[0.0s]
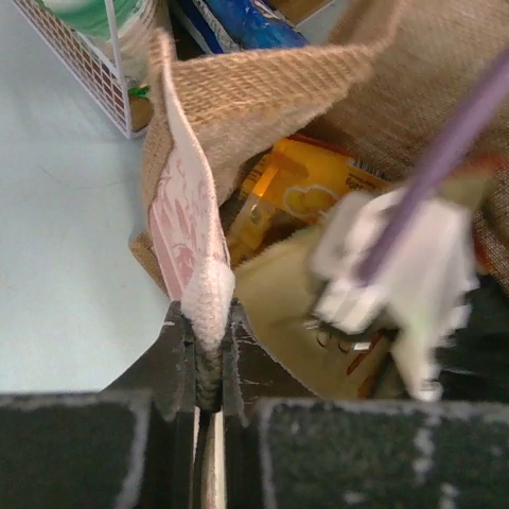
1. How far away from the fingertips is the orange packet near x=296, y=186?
The fingertips are 169 mm from the orange packet near x=296, y=186.
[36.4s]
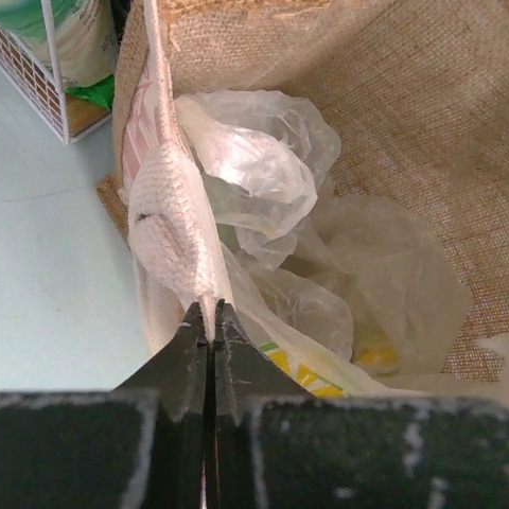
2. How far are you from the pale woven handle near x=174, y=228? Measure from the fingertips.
The fingertips are 34 mm from the pale woven handle near x=174, y=228.
